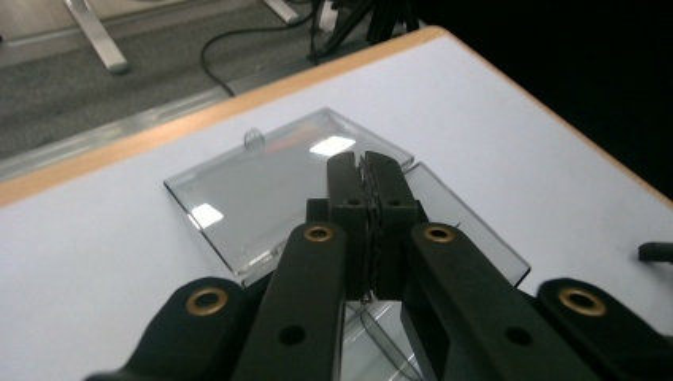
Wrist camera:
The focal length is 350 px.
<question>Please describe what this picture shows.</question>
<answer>A dark two-fingered gripper is positioned above an open, transparent container on a white table with a wood-coloured edge, with a carpeted floor visible in the background.</answer>
<question>Checking: how far is point (115, 121) from point (7, 132) in metres?</question>
<answer>Around 0.278 metres.</answer>
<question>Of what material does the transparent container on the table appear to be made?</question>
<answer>It appears to be made of clear plastic.</answer>
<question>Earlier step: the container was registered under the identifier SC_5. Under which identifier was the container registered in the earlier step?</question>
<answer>The container was registered under the identifier SC_5.</answer>
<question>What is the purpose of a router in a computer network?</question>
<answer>A router forwards data packets between different computer networks.</answer>
